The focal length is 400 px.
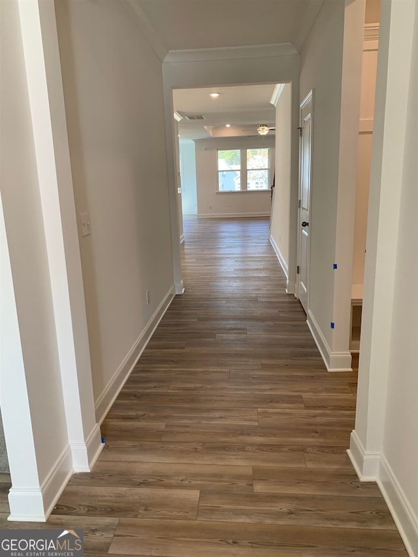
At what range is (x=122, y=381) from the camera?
2781 mm

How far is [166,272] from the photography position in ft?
14.6

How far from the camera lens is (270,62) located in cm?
429

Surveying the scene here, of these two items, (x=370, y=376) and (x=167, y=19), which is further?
(x=167, y=19)

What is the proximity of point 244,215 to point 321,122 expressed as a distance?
10318 mm

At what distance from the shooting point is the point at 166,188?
4484mm

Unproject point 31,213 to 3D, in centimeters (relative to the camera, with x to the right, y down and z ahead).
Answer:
(-71, -26, 159)

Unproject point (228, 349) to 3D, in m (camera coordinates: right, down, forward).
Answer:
(0.17, 0.59, 3.31)

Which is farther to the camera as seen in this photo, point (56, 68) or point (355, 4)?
point (355, 4)

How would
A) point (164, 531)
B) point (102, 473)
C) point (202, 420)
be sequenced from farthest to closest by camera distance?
point (202, 420) > point (102, 473) > point (164, 531)

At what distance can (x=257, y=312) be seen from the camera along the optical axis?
4180 mm

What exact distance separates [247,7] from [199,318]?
2.76 metres

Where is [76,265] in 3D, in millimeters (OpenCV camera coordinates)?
(-619, -61, 1848)

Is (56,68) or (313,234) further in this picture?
(313,234)

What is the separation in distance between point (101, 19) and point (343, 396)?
111 inches

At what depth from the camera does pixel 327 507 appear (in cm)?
170

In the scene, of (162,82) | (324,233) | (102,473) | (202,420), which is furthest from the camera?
(162,82)

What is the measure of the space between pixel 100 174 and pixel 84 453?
1562 mm

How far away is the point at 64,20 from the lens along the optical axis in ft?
6.37

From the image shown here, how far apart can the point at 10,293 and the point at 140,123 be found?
2356 mm

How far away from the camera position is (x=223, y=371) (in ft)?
9.66

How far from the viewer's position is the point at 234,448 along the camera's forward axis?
2.09m

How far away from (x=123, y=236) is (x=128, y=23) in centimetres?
165
